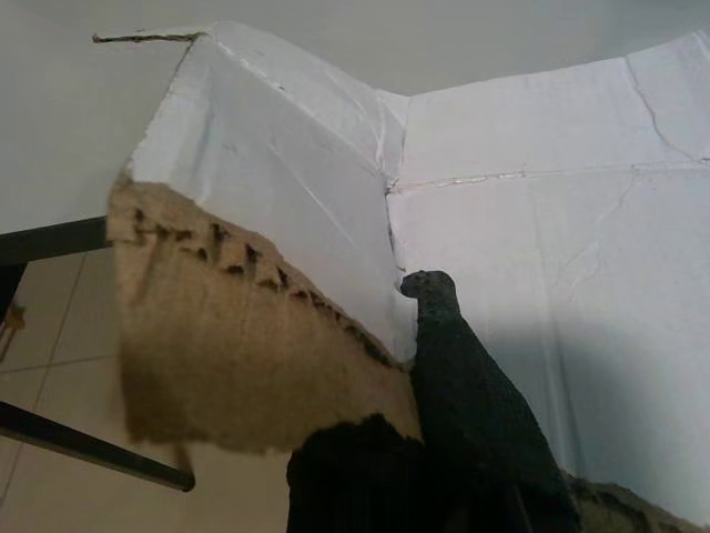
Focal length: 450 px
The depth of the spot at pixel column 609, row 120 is 13.9 centimetres.
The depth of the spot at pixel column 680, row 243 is 11.0 centimetres.
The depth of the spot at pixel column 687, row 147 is 12.7 centimetres.
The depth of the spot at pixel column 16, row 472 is 83.3 centimetres.
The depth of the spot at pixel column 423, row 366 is 6.4 centimetres.
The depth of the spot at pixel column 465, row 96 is 15.3 centimetres.
